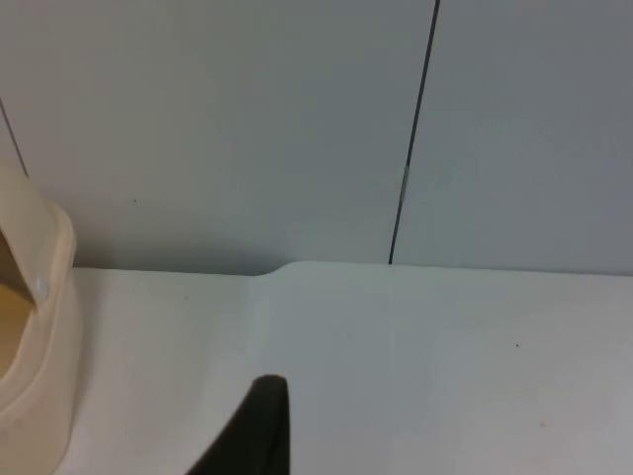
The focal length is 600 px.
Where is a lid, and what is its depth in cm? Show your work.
Location: (27, 218)
Edges: (28, 180), (28, 298)
Size in the image = 298 - 180 = 118 px
Physical size: about 10.2 cm
Depth = focal length * physical size / size in the image = 600 * 10.2 / 118 = 51.9 cm
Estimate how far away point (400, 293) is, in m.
0.69
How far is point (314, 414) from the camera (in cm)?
56.8
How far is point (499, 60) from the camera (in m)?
0.52
